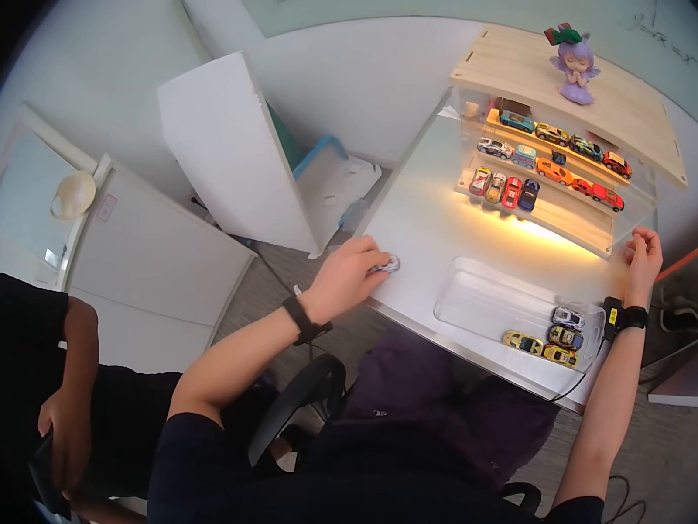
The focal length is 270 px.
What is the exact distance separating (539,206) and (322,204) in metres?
1.132

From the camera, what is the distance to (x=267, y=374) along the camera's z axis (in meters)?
1.118

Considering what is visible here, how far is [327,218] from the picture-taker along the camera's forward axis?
1385 mm

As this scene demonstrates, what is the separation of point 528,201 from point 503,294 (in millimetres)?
169

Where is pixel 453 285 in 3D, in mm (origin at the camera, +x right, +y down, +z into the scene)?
(168, 37, 413)

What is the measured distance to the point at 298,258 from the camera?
1.459 meters

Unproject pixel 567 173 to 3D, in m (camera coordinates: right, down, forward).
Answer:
(0.373, -0.159, 0.330)

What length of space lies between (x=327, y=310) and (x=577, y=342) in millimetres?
393

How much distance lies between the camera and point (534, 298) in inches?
13.83

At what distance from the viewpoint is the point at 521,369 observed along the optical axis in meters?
0.329

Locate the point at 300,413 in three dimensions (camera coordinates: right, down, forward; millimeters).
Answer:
(-239, 705, 1103)

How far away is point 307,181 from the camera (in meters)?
1.394

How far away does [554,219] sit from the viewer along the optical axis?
1.208ft

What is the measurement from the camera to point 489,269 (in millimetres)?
394

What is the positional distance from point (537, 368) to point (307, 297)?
375mm

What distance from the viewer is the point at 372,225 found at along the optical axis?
0.633 metres

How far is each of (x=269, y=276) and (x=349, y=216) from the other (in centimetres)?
54.7

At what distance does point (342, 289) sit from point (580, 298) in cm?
40.7
